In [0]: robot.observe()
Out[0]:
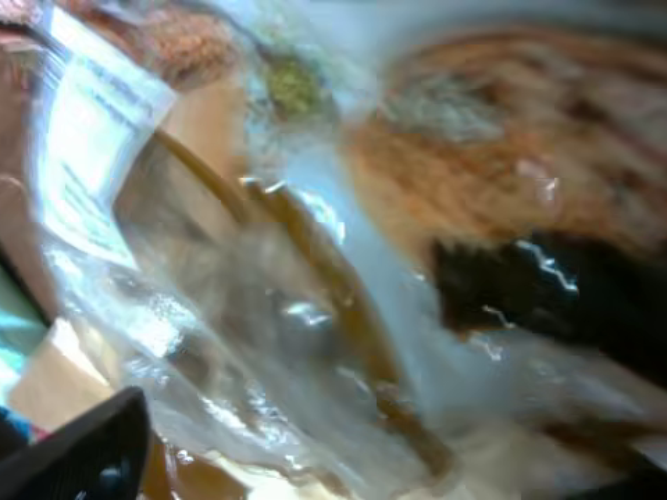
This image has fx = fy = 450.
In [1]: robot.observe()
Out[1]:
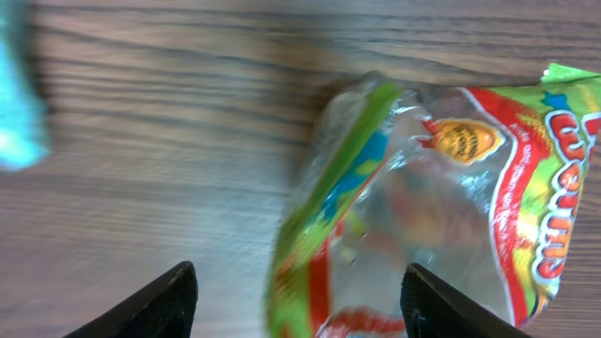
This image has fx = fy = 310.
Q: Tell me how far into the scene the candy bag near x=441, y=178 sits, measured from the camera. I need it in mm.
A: 116 mm
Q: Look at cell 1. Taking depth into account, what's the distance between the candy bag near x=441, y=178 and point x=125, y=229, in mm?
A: 160 mm
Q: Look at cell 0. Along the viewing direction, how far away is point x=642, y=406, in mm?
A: 75 mm
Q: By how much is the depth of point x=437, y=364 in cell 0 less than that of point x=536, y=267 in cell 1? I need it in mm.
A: 29 mm
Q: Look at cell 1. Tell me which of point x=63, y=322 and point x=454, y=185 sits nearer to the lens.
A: Point x=454, y=185
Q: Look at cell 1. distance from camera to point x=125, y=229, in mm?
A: 166 mm
